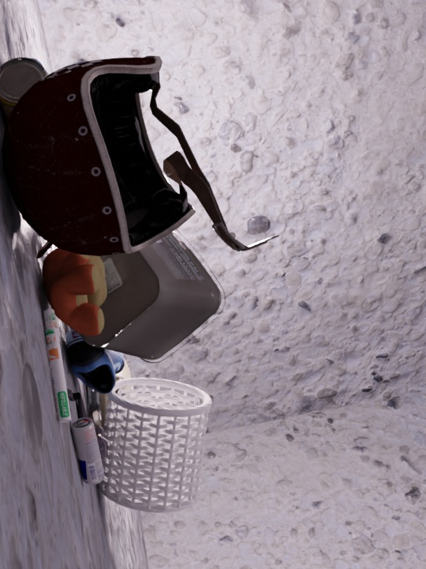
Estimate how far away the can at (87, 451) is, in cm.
103.5
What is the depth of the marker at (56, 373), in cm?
91.4
